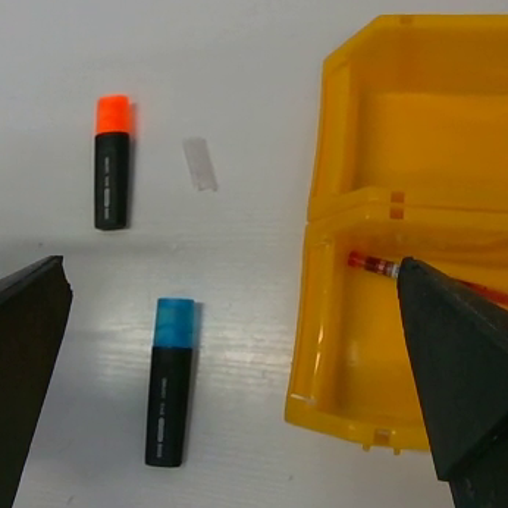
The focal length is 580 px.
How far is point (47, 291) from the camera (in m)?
0.133
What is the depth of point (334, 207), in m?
0.335
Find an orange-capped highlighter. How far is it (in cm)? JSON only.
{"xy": [112, 140], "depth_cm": 43.2}
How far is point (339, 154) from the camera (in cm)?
35.8
